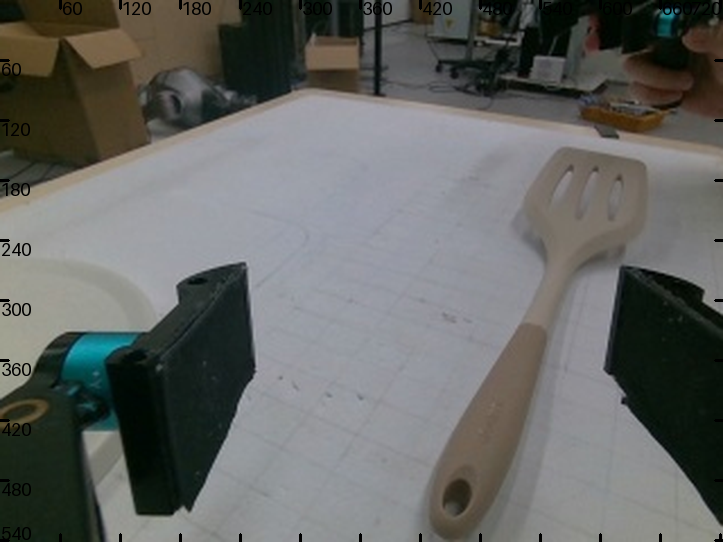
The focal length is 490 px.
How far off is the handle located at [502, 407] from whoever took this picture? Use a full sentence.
The handle located at [502, 407] sits 19.1 centimeters from the camera.
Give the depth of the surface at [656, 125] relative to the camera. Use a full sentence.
The distance between the lens and the surface at [656, 125] is 266.1 centimeters.
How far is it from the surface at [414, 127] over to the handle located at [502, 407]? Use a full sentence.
The segment joining the surface at [414, 127] and the handle located at [502, 407] has a length of 43.0 centimeters.
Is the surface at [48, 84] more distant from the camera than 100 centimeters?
Yes.
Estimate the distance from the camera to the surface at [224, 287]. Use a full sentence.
The distance from the camera to the surface at [224, 287] is 9.0 centimeters.
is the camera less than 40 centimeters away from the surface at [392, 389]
Yes.
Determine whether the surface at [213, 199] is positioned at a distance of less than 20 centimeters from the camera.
No.
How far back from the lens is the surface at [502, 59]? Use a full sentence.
Along the camera's viewing axis, the surface at [502, 59] is 341.7 centimeters out.
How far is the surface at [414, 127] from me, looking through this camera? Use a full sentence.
The distance between the lens and the surface at [414, 127] is 56.0 centimeters.
